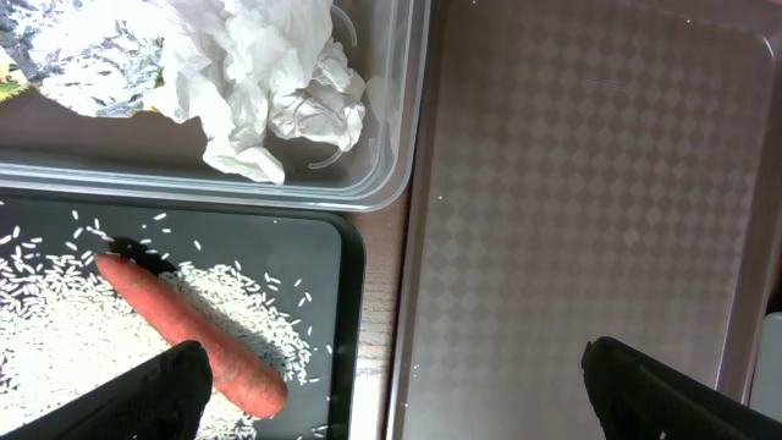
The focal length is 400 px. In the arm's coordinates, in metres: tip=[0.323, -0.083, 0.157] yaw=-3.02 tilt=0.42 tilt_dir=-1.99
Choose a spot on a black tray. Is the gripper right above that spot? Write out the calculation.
Black tray: pixel (288, 243)
Where the gripper would land: (335, 248)
Offset right in the image ~ -0.029 m
Offset up in the image ~ 0.004 m
Image right, in the arm's axes = (cos(yaw), sin(yaw)) = (cos(-3.02), sin(-3.02)) = (-0.993, -0.121)
Image up, in the arm's axes = (-sin(yaw), cos(yaw)) = (0.121, -0.993)
Move = offset right * image right + offset up * image up = -0.029 * (-0.993, -0.121) + 0.004 * (0.121, -0.993) = (0.029, 0.000) m
New position = tip + move = (0.323, -0.083) + (0.029, 0.000) = (0.352, -0.083) m
Length of the move = sqrt(0.029**2 + 0.000**2) = 0.029 m
Lined up (within 0.02 m)? 0.029 >= 0.02, so no
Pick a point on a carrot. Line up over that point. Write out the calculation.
Carrot: pixel (248, 380)
Where the gripper would land: (335, 248)
Offset right in the image ~ -0.052 m
Offset up in the image ~ -0.071 m
Image right, in the arm's axes = (cos(yaw), sin(yaw)) = (cos(-3.02), sin(-3.02)) = (-0.993, -0.121)
Image up, in the arm's axes = (-sin(yaw), cos(yaw)) = (0.121, -0.993)
Move = offset right * image right + offset up * image up = -0.052 * (-0.993, -0.121) + (-0.071) * (0.121, -0.993) = (0.043, 0.077) m
New position = tip + move = (0.323, -0.083) + (0.043, 0.077) = (0.366, -0.006) m
Length of the move = sqrt(0.043**2 + 0.077**2) = 0.088 m
Already lined up (within 0.02 m)? 0.088 >= 0.02, so no
